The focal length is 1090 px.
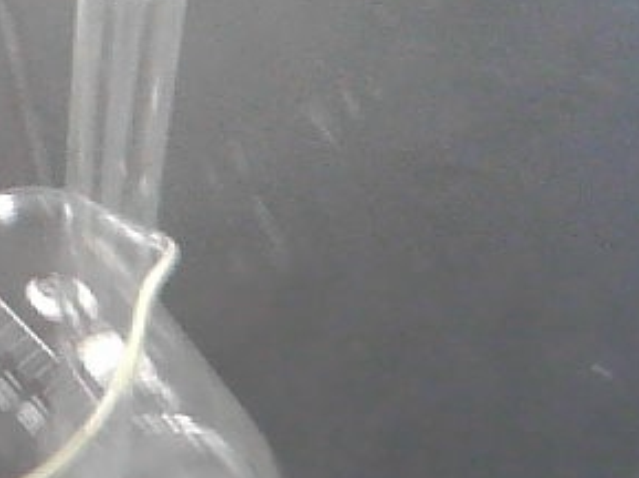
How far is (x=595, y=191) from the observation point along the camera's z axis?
12.53 inches

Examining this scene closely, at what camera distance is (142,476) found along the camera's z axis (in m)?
0.25

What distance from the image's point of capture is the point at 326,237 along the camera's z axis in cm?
34.1

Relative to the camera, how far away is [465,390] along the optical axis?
0.29 metres

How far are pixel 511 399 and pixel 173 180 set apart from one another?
5.92 inches

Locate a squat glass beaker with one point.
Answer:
(58,421)

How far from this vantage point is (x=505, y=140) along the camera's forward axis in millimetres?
341

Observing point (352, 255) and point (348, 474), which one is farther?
point (352, 255)

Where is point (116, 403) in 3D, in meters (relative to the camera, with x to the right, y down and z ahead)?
(-0.040, 0.033, 0.213)

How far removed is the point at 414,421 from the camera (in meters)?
0.29

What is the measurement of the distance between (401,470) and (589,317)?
63mm

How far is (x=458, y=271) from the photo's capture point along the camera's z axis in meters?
0.32

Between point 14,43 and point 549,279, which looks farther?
point 14,43

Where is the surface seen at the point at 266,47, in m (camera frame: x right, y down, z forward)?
(-0.019, -0.070, 0.406)

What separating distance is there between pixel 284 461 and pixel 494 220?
0.09 meters

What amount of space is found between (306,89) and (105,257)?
0.532 feet

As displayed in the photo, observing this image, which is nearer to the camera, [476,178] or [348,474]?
[348,474]

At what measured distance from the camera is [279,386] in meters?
0.31
